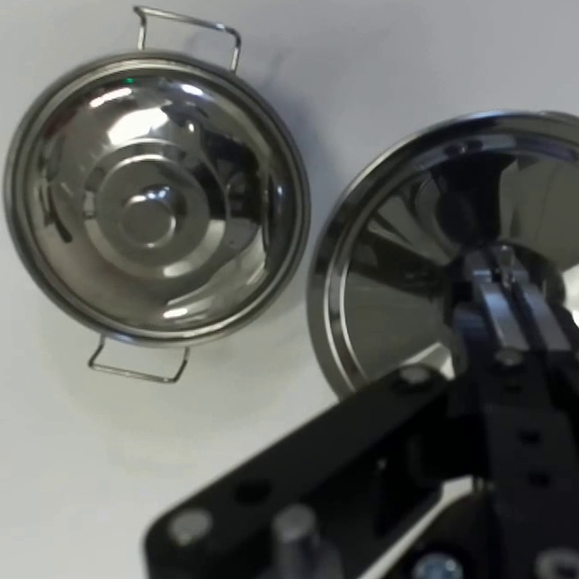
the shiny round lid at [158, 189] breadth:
9.8 cm
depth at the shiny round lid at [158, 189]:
21.2 cm
